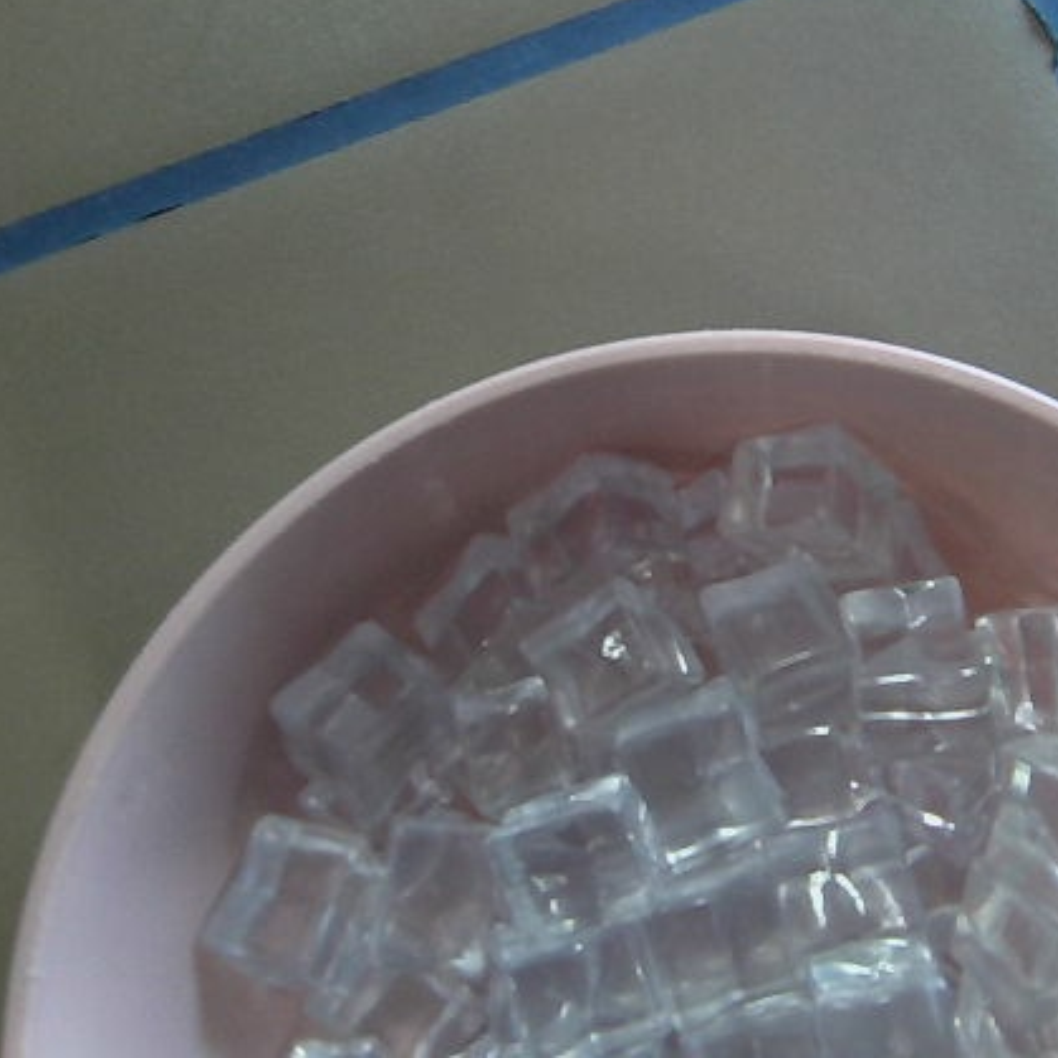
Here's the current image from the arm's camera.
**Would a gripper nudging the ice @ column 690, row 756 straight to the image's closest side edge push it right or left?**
Right.

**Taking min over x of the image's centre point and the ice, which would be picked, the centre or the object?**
The centre.

